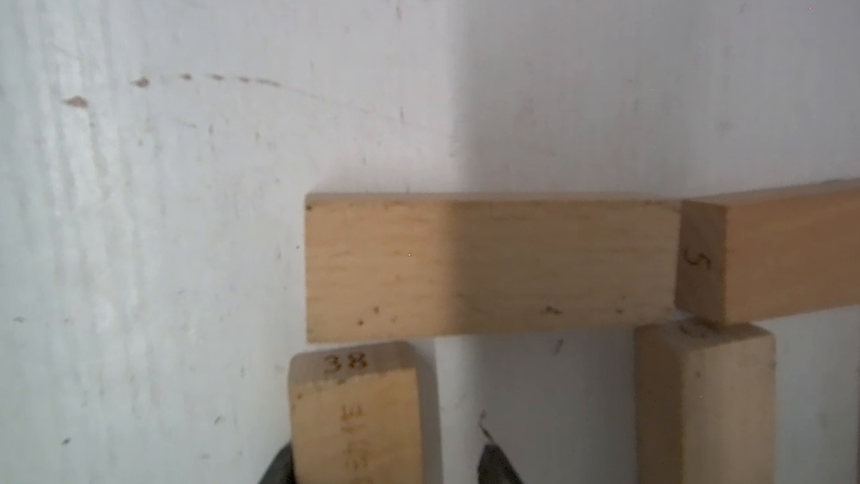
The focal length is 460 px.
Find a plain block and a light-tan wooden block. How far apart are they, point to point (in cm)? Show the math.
Plain block: pixel (705, 372), depth ≈ 9.7 cm
Light-tan wooden block: pixel (782, 251), depth ≈ 9.7 cm
Difference across the image ≈ 2.9 cm
Depth difference = 9.7 - 9.7 = 0.0 cm
Total distance = sqrt(difference across the image^2 + depth difference^2) = sqrt(2.9^2 + 0.0^2) = 2.9 cm
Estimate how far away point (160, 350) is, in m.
0.091
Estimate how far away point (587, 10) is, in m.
0.098
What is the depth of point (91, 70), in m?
0.084
